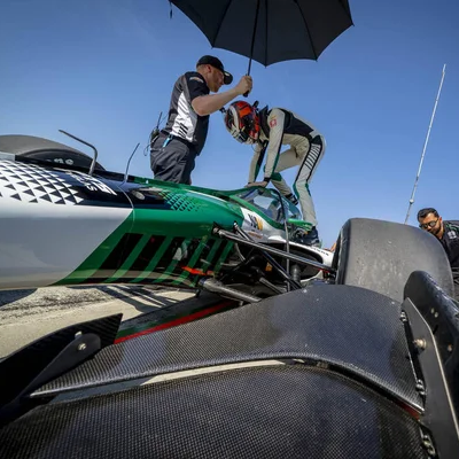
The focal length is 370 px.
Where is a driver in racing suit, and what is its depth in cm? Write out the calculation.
Pixel: (275, 161)
Edges: (243, 101), (320, 242)
Size in the image = sqrt((320 - 243)^2 + (242 - 101)^2) = 161 px
True size: about 138.5 cm
Depth = focal length * true size / size in the image = 370 * 138.5 / 161 = 318.3 cm
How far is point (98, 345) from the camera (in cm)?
78.1
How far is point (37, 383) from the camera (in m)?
0.708
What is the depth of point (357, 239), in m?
1.398
